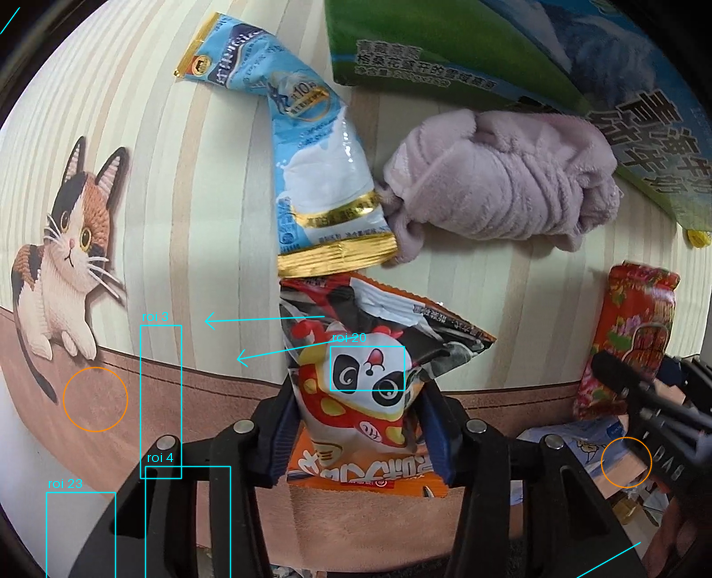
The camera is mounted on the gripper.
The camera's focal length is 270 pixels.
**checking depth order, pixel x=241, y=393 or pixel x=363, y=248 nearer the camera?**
Pixel x=363, y=248.

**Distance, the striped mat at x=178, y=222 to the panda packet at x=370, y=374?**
4.9 inches.

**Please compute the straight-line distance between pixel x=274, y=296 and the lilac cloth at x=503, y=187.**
4.4 inches.

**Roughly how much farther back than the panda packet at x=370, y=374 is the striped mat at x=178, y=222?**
1.2 inches.

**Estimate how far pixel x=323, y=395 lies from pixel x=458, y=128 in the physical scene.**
4.3 inches.

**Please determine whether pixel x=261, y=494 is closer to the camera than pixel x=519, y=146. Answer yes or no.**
No.

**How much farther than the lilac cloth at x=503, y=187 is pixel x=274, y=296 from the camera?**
1.7 inches.

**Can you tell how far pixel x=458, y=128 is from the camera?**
3.3 inches.

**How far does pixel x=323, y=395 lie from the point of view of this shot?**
3.6 inches.

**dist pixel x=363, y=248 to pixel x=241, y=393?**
4.2 inches.

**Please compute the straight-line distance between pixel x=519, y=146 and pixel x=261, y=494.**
9.9 inches.

